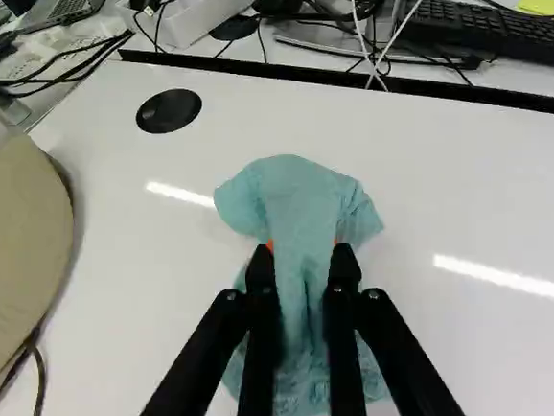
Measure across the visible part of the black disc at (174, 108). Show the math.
Actual span ≈ 8.8 cm
Edges: (136, 122), (201, 100)
Apparent span = sqrt((201 - 136)^2 + (122 - 100)^2) = 69 px
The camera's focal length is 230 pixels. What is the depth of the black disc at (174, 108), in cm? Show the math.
Distance from the camera = focal length * actual span / apparent span = 230 * 8.8 / 69 = 29.3 cm
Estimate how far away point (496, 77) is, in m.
0.303
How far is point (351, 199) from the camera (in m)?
0.173
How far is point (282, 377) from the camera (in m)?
0.125
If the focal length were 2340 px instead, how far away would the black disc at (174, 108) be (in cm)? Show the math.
Distance from the camera = focal length * actual span / apparent span = 2340 * 8.8 / 69 = 298.4 cm
